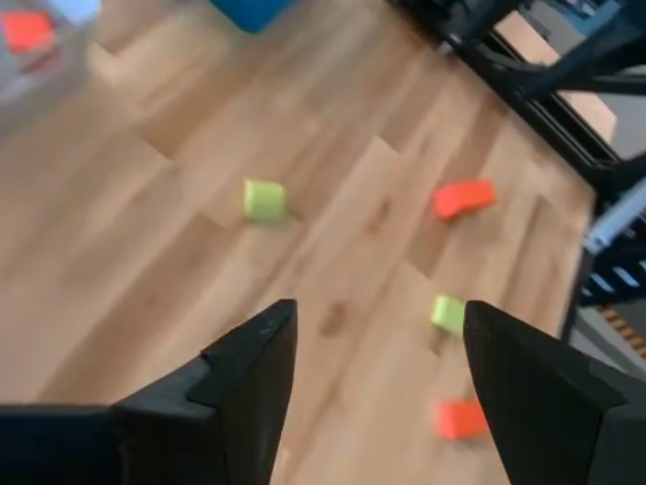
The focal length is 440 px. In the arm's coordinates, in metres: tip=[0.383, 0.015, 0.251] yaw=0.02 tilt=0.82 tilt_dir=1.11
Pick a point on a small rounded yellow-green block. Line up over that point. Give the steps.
Small rounded yellow-green block: at (263, 193)
Going straight down, the gripper lands at: (210, 380)
Error right in the picture ≈ 0.024 m
Error up in the picture ≈ 0.155 m
Picture right, in the arm's axes = (cos(yaw), sin(yaw)) = (cos(0.02), sin(0.02)) = (1.000, 0.020)
Picture up, in the arm's axes = (-sin(yaw), cos(yaw)) = (-0.020, 1.000)
Move = error right × picture right + error up × picture up = 0.024 × (1.000, 0.020) + 0.155 × (-0.020, 1.000) = (0.021, 0.155) m
Target = tip + move = (0.383, 0.015) + (0.021, 0.155) = (0.404, 0.170) m
Distance to move = √(0.021² + 0.155²) = 0.156 m
Lined up before the move (within 0.02 m)? 0.156 ≥ 0.02, so no
